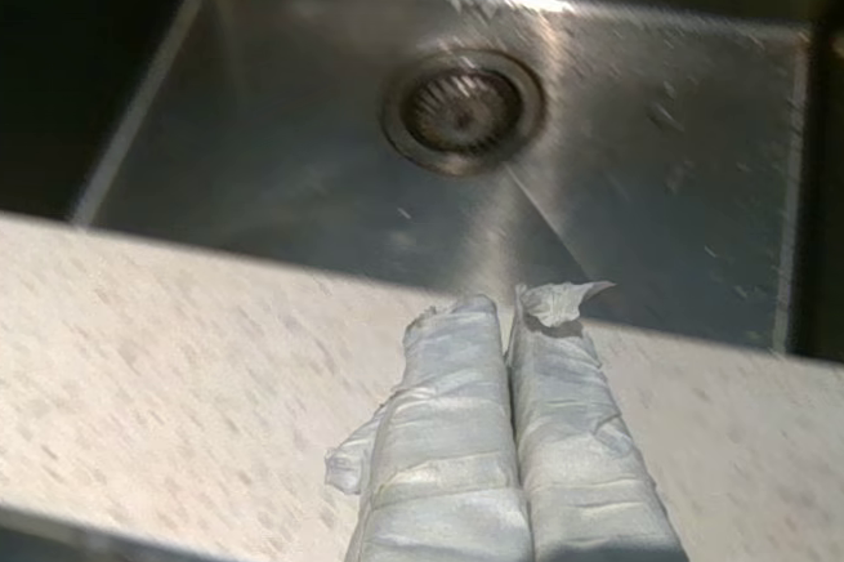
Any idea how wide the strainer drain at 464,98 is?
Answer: around 11.4 centimeters
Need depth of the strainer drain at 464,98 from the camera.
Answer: around 60.4 centimeters
